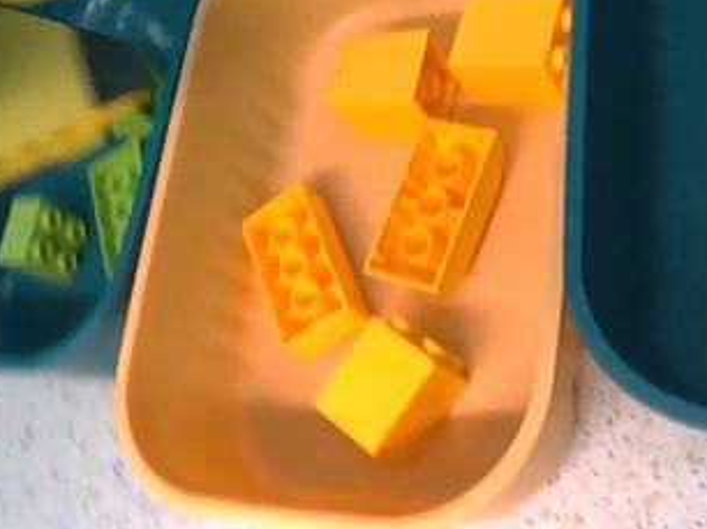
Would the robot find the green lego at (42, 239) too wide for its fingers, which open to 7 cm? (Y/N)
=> N
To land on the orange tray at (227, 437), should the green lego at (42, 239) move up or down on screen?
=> down
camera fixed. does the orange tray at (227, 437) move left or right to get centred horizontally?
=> right
